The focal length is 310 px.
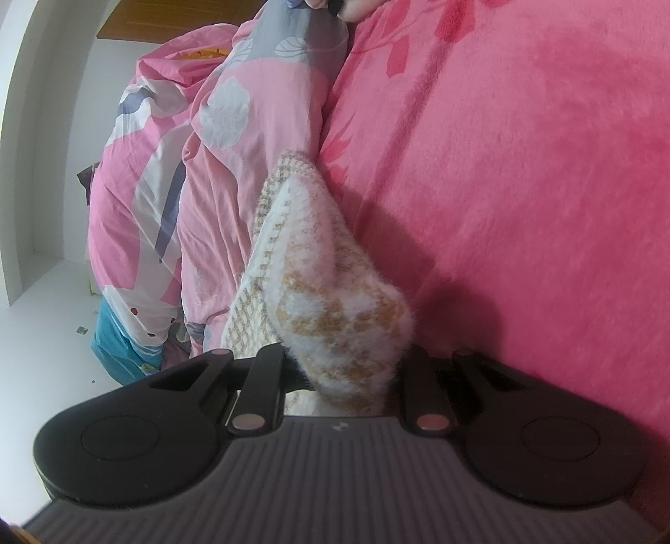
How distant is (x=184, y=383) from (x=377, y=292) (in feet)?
0.20

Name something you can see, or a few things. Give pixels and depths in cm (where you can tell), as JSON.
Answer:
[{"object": "pale pink duvet", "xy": [235, 168], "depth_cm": 40.6}, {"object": "white floor", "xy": [42, 335]}, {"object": "pink fleece bed cover", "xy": [524, 188], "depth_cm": 9.1}]

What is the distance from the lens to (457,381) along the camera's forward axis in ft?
0.25

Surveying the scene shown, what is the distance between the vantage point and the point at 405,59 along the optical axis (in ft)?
0.65

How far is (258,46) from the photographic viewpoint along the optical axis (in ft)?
1.18

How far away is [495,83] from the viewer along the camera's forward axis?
10.8 centimetres

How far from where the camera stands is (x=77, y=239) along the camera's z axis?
2.15m

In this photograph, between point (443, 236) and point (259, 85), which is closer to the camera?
point (443, 236)

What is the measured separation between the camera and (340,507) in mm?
35

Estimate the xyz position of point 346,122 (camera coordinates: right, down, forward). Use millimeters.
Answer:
(7, -135, 295)

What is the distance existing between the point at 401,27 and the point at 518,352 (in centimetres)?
26.2

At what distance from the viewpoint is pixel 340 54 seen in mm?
338

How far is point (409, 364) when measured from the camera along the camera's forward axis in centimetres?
8.2

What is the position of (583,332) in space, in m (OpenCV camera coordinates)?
(0.065, 0.020, 0.063)

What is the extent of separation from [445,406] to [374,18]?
1.199 feet

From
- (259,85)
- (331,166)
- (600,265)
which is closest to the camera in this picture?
(600,265)

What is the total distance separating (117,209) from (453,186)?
66.8 cm
